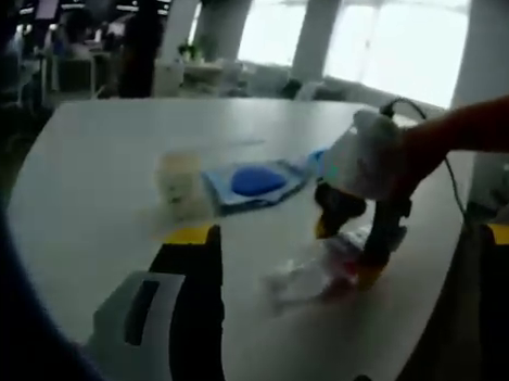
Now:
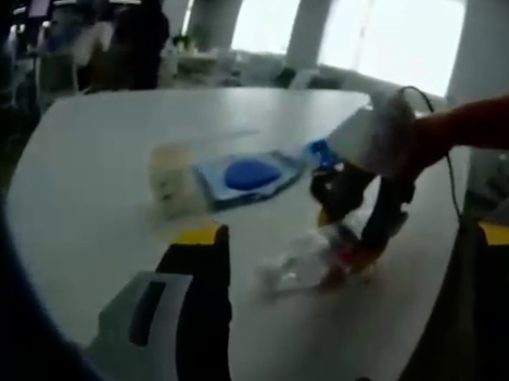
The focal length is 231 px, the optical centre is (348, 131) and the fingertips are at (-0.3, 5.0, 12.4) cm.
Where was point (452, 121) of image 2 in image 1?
[446, 125]
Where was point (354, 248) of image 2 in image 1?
[358, 258]
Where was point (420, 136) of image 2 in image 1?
[412, 146]
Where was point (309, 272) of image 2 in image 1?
[313, 281]
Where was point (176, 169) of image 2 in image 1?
[184, 175]
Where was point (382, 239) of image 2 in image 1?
[384, 254]
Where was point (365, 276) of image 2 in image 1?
[368, 286]
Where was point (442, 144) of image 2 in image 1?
[438, 151]
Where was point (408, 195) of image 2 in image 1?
[406, 209]
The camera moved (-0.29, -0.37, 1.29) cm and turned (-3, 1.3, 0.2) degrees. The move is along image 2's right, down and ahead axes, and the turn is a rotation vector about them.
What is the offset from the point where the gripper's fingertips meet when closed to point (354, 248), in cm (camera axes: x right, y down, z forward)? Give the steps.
Match in image 1: (358, 258)
Lens distortion: too large to triangulate
Depth ≈ 23.0 cm
Right of the camera ≈ 0.6 cm
Down from the camera ≈ 12.8 cm
From the fingertips = (right, down, depth) − fingertips = (0.6, 12.8, 23.0) − (-0.3, 5.0, 12.4) = (0.9, 7.8, 10.6) cm
Would closing now pinch that exact spot? no
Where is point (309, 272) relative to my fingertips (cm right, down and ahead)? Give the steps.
Match in image 1: (313, 281)
Lens distortion: too large to triangulate
Depth ≈ 22.2 cm
Right of the camera ≈ -4.4 cm
Down from the camera ≈ 16.0 cm
From the fingertips = (right, down, depth) − fingertips = (-4.4, 16.0, 22.2) − (-0.3, 5.0, 12.4) = (-4.1, 11.0, 9.8) cm
Would closing now pinch that exact spot? no
